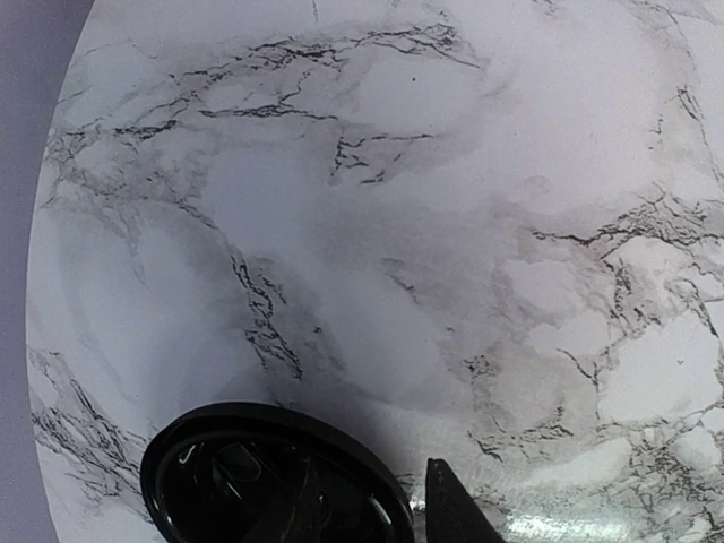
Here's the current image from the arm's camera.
(1) Work out how far the point at (479, 401) is from the camera's viewpoint.
Solution: 10.9 cm
(2) Which is closer to the camera if you compare the point at (53, 212) and the point at (574, 255)?
Solution: the point at (574, 255)
(3) How far would I have to move to get from the point at (53, 212) to the point at (574, 255) in a straight line?
Solution: 19.8 cm
